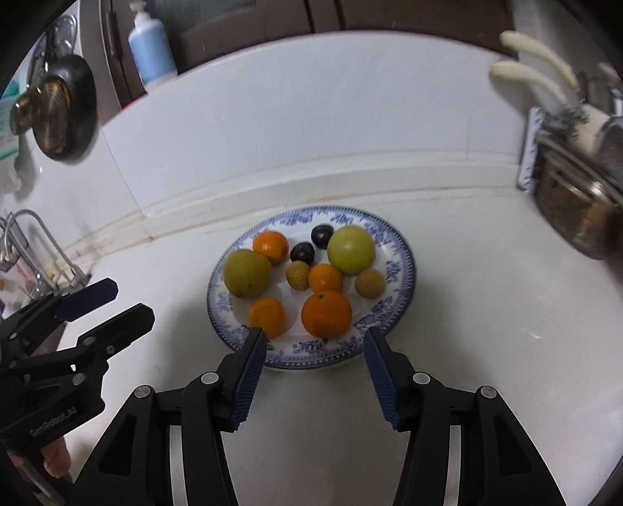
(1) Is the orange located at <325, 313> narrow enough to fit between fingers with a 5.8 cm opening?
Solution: Yes.
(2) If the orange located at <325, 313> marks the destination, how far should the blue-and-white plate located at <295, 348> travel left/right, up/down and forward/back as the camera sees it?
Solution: 2.4 cm to the right, 3.0 cm up, 0.5 cm back.
